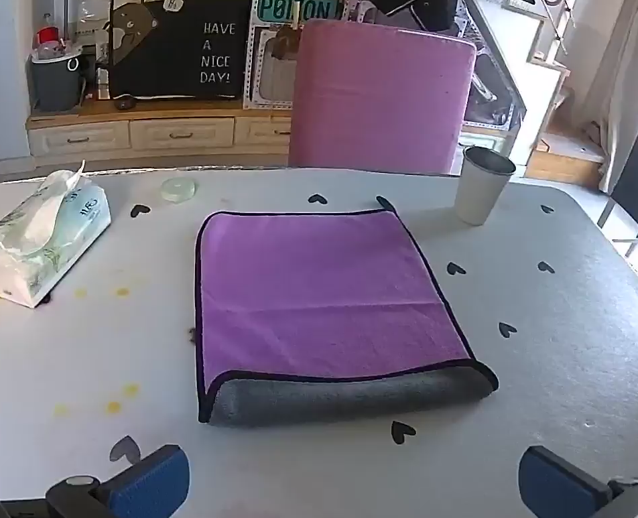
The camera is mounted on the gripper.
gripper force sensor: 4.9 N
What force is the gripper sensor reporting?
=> 4.9 N
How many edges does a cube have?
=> Twelve edges
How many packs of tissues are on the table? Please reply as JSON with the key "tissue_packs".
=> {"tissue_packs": 1}
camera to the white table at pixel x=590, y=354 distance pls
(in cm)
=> Roughly 55.6 cm
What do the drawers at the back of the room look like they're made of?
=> They look like they're made of wood.
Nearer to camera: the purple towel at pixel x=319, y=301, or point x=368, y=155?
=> The purple towel at pixel x=319, y=301
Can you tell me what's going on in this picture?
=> A purple cloth with dark edging, its near edge folded over to show a grey underside, lies on a pale table with a cup and a pack of tissues, in front of two dark blue gripper tips.
